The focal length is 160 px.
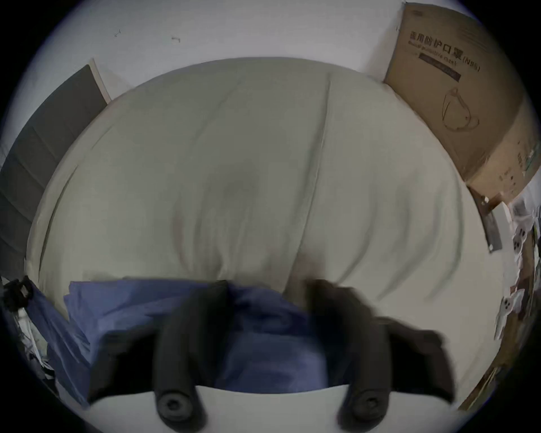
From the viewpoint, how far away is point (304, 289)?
96 millimetres

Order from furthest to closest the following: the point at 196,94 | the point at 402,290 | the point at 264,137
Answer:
the point at 196,94
the point at 264,137
the point at 402,290

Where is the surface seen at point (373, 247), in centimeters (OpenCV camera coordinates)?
(8.0, 2.4, 10.7)

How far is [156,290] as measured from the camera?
95 millimetres

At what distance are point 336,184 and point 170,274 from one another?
0.15 metres

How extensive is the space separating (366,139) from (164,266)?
248 mm

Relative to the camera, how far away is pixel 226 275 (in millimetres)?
98

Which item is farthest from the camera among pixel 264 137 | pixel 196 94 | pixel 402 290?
pixel 196 94

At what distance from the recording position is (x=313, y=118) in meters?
0.17

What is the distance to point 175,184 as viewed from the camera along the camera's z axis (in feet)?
0.42

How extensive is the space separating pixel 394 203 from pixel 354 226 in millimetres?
58

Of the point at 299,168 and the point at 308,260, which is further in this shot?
the point at 299,168

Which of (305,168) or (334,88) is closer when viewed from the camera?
(305,168)

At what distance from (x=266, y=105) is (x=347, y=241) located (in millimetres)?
199

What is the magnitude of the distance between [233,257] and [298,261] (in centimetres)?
4.3

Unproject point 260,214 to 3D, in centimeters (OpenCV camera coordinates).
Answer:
(-0.8, -0.1, 11.7)

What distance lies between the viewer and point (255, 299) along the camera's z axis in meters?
0.09

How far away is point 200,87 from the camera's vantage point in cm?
23.6

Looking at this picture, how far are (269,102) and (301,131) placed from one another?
84 mm

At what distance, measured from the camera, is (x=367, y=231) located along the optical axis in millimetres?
112

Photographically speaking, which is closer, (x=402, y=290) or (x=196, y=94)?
(x=402, y=290)

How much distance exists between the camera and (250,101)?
19.3 cm

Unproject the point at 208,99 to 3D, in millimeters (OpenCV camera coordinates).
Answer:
(-101, -190, 203)
